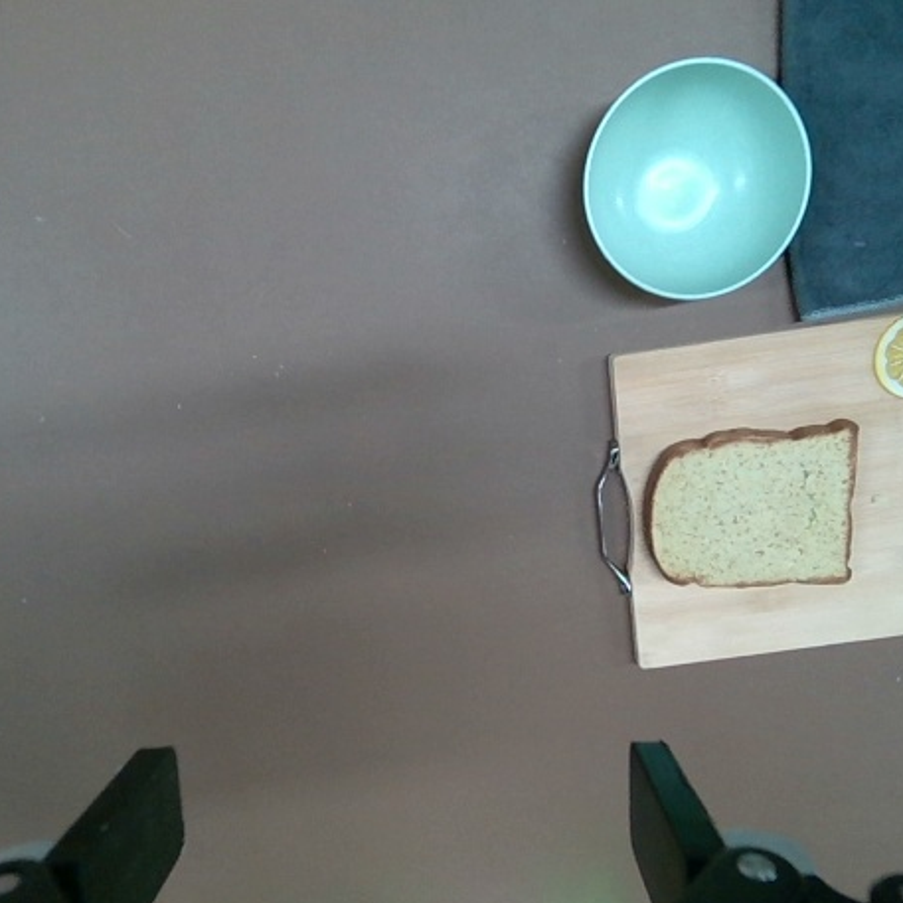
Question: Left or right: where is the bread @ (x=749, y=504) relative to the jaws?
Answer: Right

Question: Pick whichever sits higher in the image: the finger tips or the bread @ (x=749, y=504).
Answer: The bread @ (x=749, y=504)

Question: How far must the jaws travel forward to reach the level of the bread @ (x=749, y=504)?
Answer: Roughly 0.373 m

